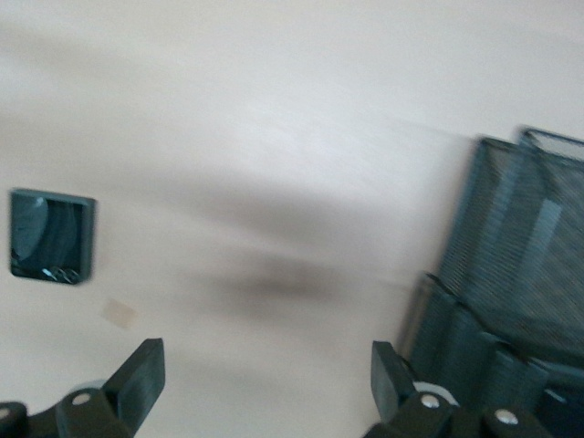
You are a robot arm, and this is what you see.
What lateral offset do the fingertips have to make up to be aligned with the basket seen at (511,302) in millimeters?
144 mm right
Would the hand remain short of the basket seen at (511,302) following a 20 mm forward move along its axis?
yes
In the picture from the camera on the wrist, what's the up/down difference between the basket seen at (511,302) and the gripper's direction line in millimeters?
4 mm up
